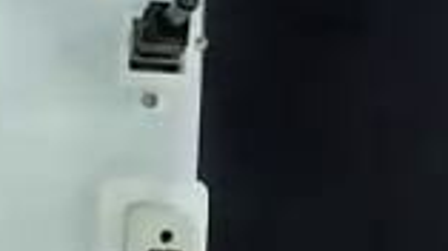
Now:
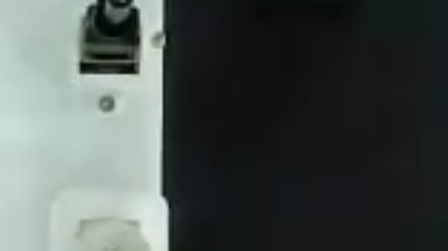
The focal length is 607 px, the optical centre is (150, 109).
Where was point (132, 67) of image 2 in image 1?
[176, 67]
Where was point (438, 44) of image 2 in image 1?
out of view
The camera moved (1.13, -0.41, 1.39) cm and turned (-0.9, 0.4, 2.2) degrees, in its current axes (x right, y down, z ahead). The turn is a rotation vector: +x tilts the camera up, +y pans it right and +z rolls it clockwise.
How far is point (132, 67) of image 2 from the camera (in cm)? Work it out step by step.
Match in image 1: (176, 67)
Lens distortion: small
Without the rotation = (176, 67) rotated by (0.9, -0.4, -2.2) degrees = (170, 57)
Parallax in x = 170 - 132 = 38 px
Pixels from centre = 170 - 150 = 20 px
Depth = (focal length × move right - pixels from centre × move ahead) / parallax = (607 × 1.13 - 20 × 1.39) / 38 = (685.91 - 27.8) / 38 = 658.11 / 38 = 17.3 cm
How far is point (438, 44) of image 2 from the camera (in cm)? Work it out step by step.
Match in image 1: out of view, so can't triangulate
Depth by eye ≈ 20.6 cm
